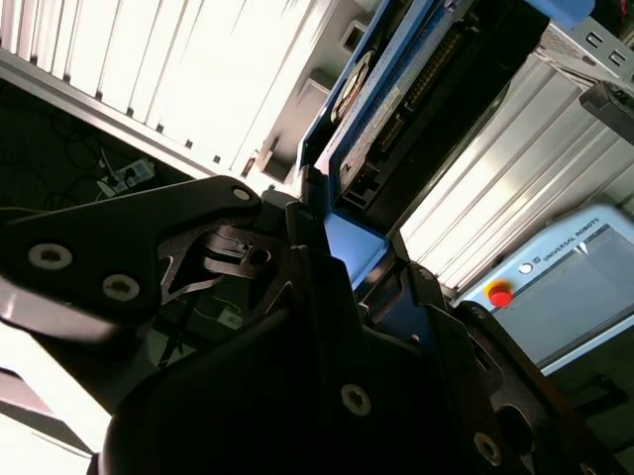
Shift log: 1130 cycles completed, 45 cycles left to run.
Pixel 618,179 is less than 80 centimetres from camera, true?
Yes
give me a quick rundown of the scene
A black gripper fills the lower part of the view, with a blue-framed piece of hardware with a dark interior just beyond it. Ribbed, metallic-looking surfaces sit behind, one of them brightly overexposed. A Universal Robots control panel is on the right, and a dark area with some cables is on the left.
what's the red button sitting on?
The red button is on the light blue Universal Robots control panel, next to its screen.
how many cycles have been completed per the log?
The log says 1130 cycles have been completed.
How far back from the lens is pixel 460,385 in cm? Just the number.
8.3
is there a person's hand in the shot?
No, there's no hand visible in the photo.
